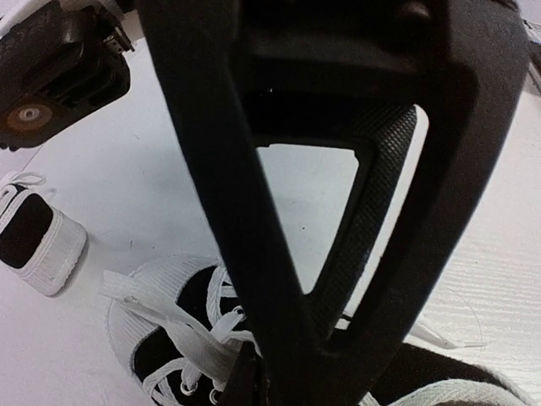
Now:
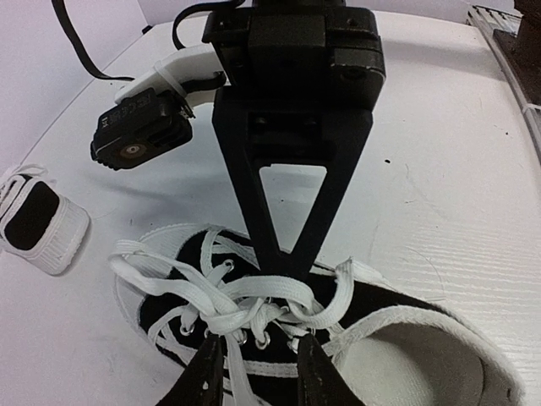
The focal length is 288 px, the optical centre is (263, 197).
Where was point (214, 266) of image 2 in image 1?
[223, 312]
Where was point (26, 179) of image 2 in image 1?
[18, 191]
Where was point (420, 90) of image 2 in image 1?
hidden
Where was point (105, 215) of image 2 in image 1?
[103, 233]
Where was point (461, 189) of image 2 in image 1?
[502, 218]
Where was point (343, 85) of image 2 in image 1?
moved
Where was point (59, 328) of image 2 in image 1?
[51, 354]
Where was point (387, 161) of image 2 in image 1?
hidden
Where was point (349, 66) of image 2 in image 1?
moved
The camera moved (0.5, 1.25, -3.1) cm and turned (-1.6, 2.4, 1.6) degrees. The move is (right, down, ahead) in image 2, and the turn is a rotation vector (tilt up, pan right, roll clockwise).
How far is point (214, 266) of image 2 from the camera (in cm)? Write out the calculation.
Match in image 1: (223, 312)
Lens distortion: too large to triangulate
Depth by eye: about 15.8 cm
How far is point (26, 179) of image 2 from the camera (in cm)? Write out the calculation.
Match in image 1: (18, 191)
Lens distortion: too large to triangulate
Depth by eye: about 20.2 cm
